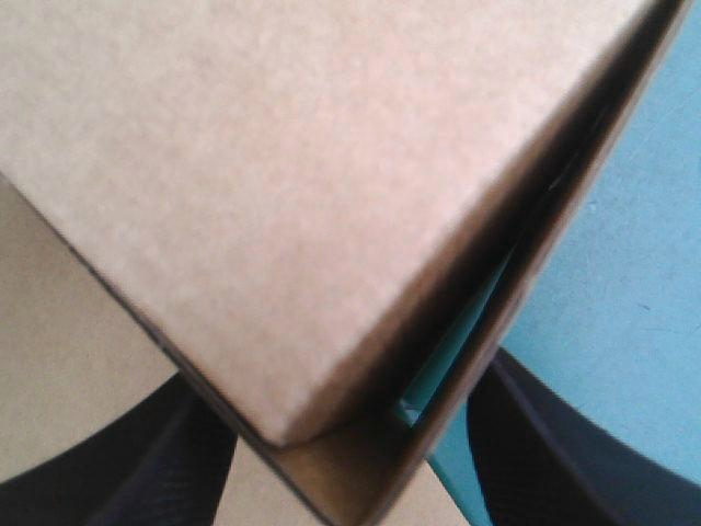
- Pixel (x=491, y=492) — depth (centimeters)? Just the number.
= 10.5
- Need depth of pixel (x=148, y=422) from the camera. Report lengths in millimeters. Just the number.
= 84
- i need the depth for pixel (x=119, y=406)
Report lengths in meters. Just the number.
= 0.284
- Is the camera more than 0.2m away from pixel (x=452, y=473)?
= Yes.
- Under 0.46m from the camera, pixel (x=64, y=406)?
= Yes.
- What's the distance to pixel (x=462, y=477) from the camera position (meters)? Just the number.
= 0.245
